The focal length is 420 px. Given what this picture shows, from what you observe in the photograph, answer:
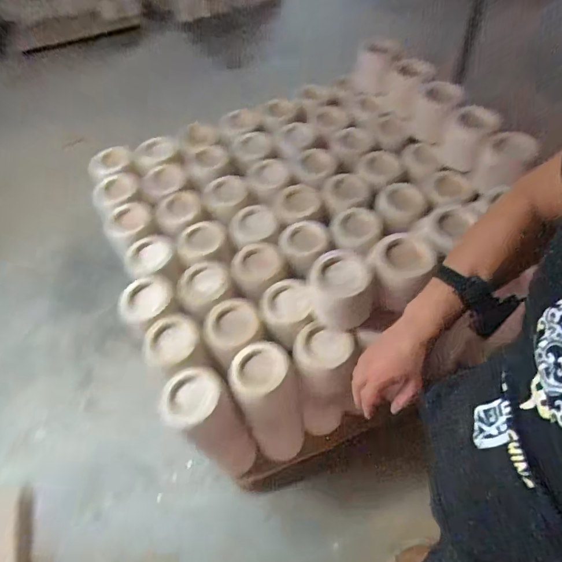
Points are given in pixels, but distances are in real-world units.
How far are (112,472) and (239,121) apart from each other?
3.742 ft

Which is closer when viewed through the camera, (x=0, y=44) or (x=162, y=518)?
(x=162, y=518)

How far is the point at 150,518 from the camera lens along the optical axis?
1.215 metres

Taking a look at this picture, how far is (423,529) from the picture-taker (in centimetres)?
108.3

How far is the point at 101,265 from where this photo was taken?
1460mm

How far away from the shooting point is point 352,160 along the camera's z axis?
120.8 cm

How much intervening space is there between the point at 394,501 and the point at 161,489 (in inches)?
26.67

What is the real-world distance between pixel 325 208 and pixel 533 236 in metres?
0.615

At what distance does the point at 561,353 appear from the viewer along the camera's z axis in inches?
11.57

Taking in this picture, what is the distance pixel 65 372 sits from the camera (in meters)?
1.490

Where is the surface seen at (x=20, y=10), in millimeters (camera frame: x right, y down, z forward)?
(-1167, -1211, 1880)

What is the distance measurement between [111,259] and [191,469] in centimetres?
73.6

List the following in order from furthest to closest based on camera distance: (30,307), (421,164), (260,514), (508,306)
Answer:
(30,307), (260,514), (421,164), (508,306)

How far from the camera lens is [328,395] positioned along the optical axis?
0.944m

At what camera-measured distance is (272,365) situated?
0.871 m

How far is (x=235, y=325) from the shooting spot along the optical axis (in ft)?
3.026

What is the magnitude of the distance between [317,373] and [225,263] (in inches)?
13.33

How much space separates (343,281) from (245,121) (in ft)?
2.485

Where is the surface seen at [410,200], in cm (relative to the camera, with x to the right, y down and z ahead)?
(33.0, -20.5, 107.2)

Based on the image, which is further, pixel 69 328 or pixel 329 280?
pixel 69 328

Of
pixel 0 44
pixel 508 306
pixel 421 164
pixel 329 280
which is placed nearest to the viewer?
pixel 508 306

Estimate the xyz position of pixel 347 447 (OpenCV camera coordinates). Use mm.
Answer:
(190, 478, 1207)

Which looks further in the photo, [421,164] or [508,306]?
[421,164]
